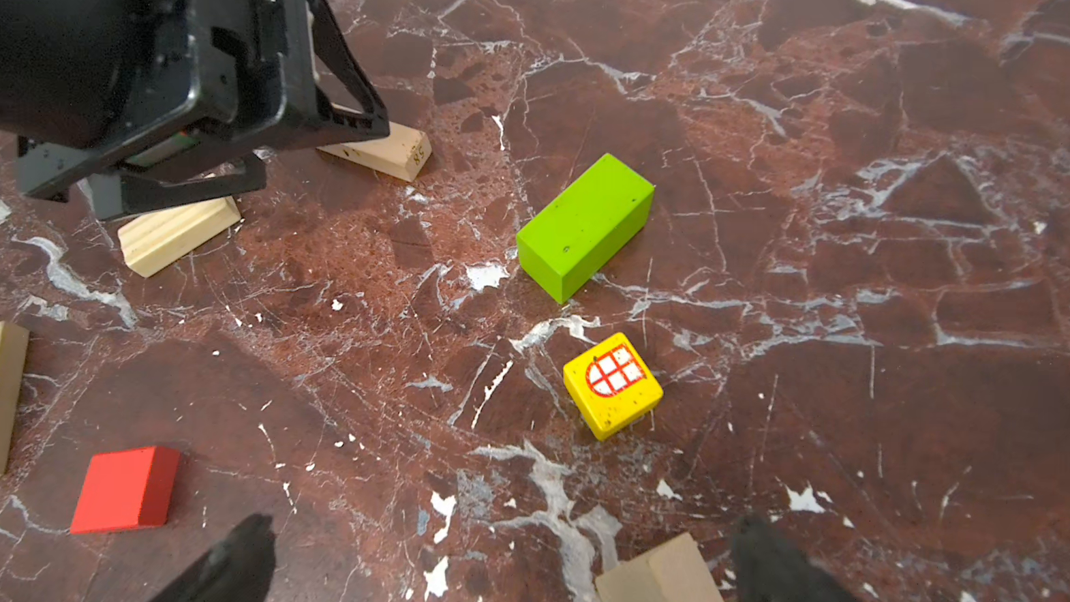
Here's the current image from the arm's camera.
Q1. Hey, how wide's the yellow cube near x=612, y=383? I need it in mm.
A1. 31 millimeters

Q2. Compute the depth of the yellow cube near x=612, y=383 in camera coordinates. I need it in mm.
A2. 184 millimeters

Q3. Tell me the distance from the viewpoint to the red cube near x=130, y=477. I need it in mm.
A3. 197 millimeters

